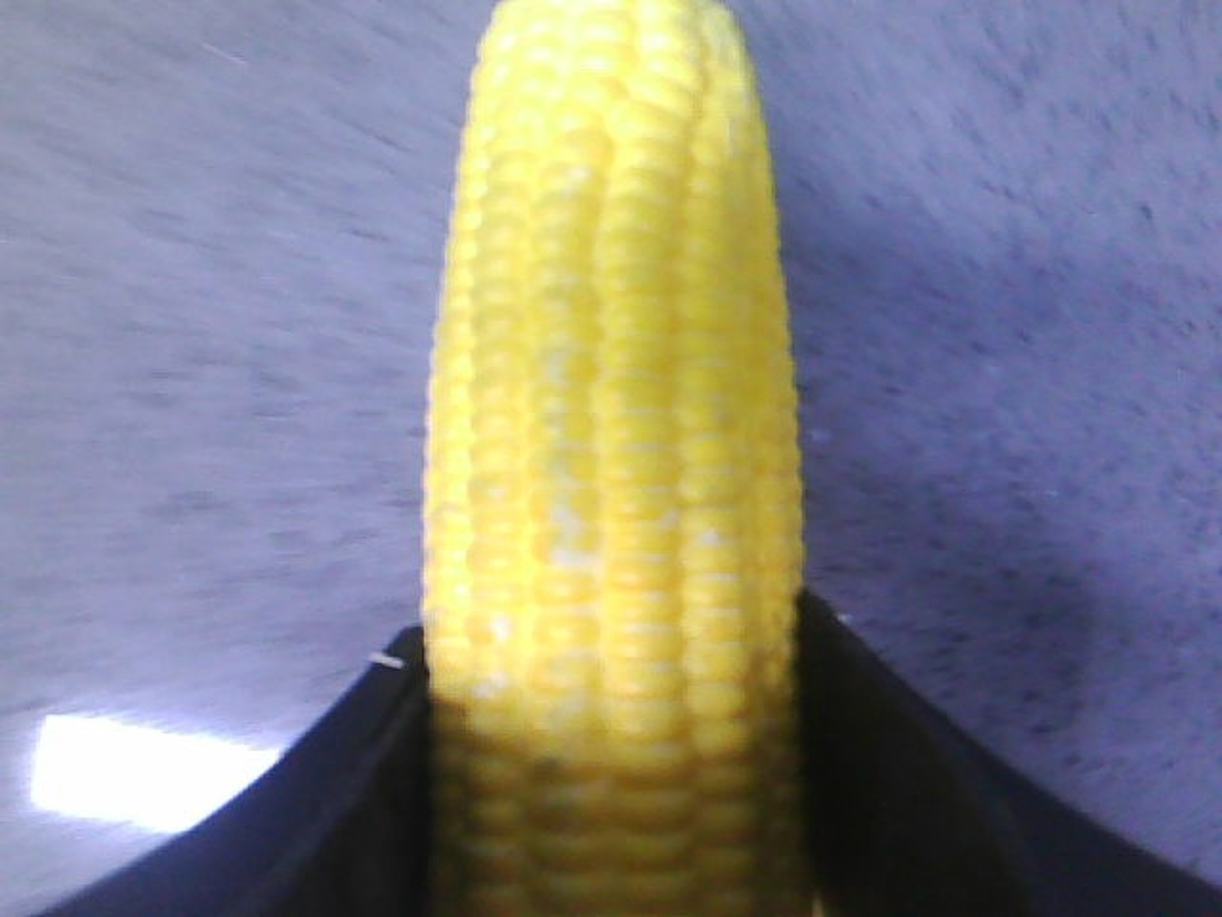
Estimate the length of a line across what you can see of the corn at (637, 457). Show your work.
True size ~ 4.2 cm
Opposite edges: (428, 463), (797, 454)
Size in the image = sqrt((797 - 428)**2 + (463 - 454)**2) = 369 px
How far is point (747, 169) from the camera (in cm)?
10.8
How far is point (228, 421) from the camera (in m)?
0.198
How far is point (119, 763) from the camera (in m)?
0.190
